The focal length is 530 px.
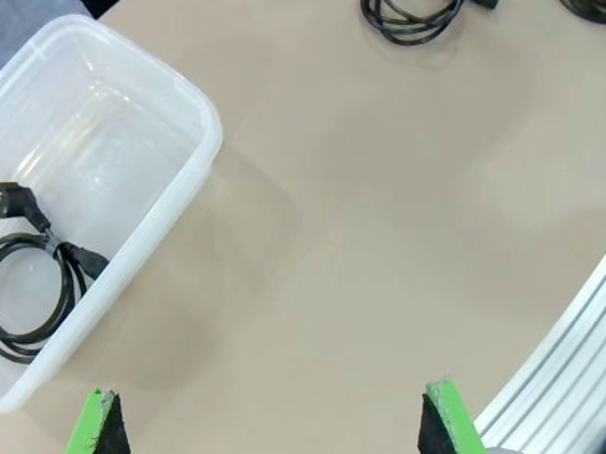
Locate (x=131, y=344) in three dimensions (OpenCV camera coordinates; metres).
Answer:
(-0.168, 0.114, 0.495)

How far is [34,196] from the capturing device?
48.8cm

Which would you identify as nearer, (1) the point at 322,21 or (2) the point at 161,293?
(2) the point at 161,293

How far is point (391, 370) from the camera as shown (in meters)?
0.498

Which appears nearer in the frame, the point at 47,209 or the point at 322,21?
the point at 47,209

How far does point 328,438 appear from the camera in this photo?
484 mm

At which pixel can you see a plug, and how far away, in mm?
(25,284), 488 mm

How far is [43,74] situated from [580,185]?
0.573 metres

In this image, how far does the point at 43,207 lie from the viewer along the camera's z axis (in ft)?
1.664

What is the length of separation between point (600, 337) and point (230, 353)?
518mm

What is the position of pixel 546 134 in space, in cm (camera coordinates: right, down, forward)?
(27.4, -10.7, 55.3)

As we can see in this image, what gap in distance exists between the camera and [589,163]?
54.9 cm

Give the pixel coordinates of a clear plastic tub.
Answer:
(203, 141)

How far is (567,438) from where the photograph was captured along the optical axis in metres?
0.633

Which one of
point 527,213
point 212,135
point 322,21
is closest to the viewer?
point 212,135

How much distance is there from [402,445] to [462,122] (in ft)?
1.115

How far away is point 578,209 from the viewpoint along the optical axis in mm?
538

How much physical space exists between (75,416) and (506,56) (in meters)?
0.614

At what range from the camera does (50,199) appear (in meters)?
0.509
